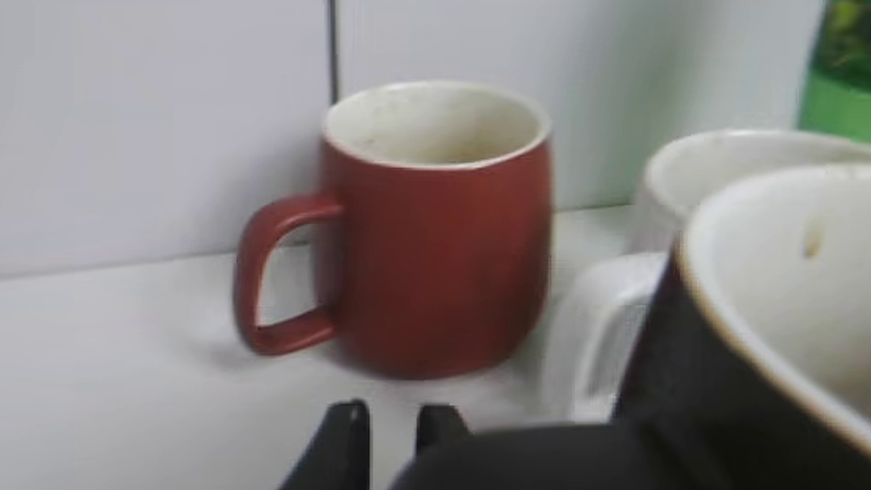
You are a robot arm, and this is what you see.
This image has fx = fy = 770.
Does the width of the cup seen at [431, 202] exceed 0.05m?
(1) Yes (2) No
1
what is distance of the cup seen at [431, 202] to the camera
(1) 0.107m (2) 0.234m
2
